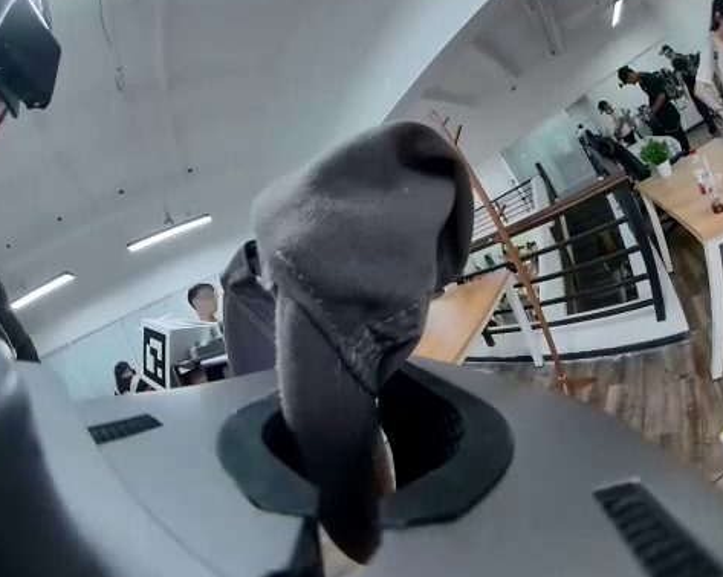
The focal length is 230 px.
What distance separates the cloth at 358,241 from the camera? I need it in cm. 6
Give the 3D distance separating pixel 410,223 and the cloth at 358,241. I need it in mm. 18
